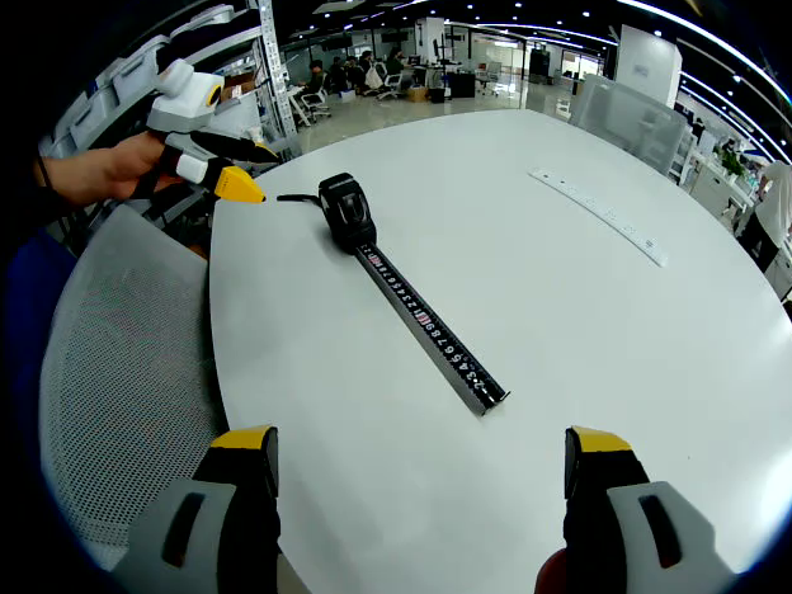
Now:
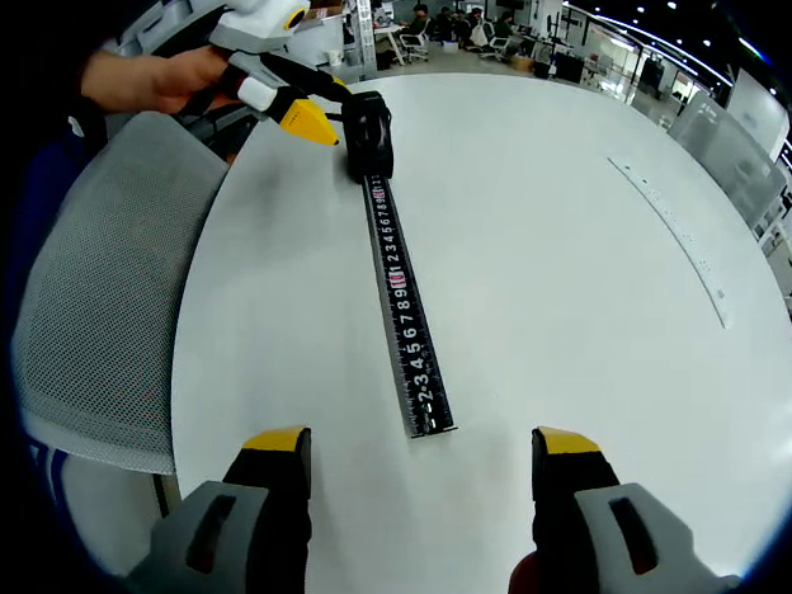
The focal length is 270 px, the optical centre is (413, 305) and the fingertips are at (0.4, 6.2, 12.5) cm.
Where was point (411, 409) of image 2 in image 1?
[475, 395]
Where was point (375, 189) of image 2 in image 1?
[370, 257]
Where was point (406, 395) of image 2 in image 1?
[467, 388]
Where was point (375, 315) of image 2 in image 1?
[414, 348]
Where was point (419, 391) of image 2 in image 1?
[473, 383]
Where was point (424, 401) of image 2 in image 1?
[479, 388]
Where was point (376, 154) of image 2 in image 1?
[361, 227]
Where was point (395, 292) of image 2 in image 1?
[426, 327]
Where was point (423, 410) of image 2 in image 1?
[482, 393]
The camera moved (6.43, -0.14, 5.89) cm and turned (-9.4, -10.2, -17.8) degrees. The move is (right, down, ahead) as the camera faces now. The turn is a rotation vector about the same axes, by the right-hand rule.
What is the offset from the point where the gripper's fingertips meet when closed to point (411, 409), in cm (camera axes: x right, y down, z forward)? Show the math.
Same point in image 1: (475, 395)
Lens distortion: small
With the camera's turn undone = (475, 395) rotated by (9.4, 10.2, 17.8) degrees = (499, 373)
Shift in x = 499 - 411 = 88 px
Pixels from centre = 499 - 413 = 86 px
Depth = (focal length * move right - pixels from centre * move ahead) / shift = (270 * 6.43 - 86 * 5.89) / 88 = (1736.1 - 506.54) / 88 = 1229.56 / 88 = 14.0 cm
Right of the camera ≈ -0.1 cm
Down from the camera ≈ 5.7 cm
From the fingertips = (right, down, depth) - fingertips = (-0.1, 5.7, 14.0) - (0.4, 6.2, 12.5) = (-0.5, -0.5, 1.5) cm
Between the fingers? maybe
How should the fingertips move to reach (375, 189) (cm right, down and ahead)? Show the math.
Same point in image 1: (370, 257)
Lens distortion: small
With the camera's turn undone = (370, 257) rotated by (9.4, 10.2, 17.8) degrees = (441, 207)
Shift in x = 441 - 375 = 66 px
Pixels from centre = 441 - 413 = 28 px
Depth = (focal length * move right - pixels from centre * move ahead) / shift = (270 * 6.43 - 28 * 5.89) / 66 = (1736.1 - 164.92) / 66 = 1571.18 / 66 = 23.8 cm
Right of the camera ≈ -3.7 cm
Down from the camera ≈ -11.0 cm
From the fingertips = (right, down, depth) - fingertips = (-3.7, -11.0, 23.8) - (0.4, 6.2, 12.5) = (-4.1, -17.2, 11.3) cm
Between the fingers? no
